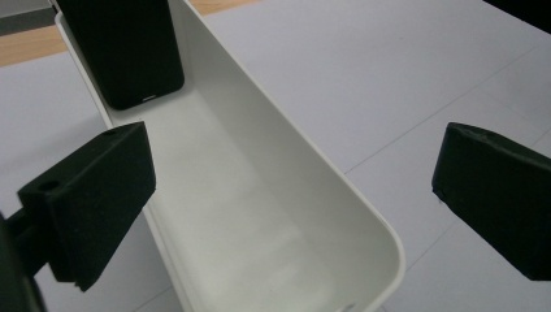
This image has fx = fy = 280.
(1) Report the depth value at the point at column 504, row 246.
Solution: 2.7in
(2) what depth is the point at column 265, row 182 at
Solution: 9.7in
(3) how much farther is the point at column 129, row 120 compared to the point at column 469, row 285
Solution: 2.1in
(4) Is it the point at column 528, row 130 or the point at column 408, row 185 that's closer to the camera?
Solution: the point at column 408, row 185
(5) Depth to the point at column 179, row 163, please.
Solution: 9.9in
